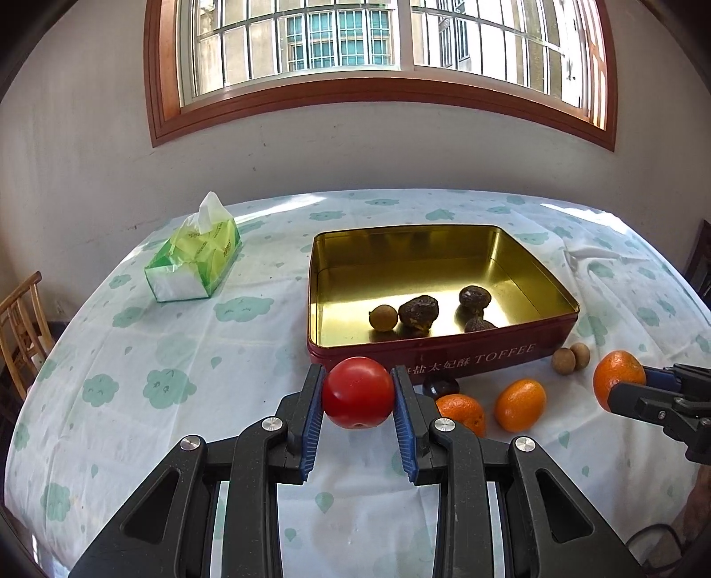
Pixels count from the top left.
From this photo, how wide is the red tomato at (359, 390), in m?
~0.029 m
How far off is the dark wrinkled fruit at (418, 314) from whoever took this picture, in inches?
~9.0 in
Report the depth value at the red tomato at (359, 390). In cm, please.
~10.1 cm
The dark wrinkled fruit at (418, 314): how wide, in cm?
~3.4 cm
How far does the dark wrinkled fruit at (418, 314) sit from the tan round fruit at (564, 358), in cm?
~14.0 cm
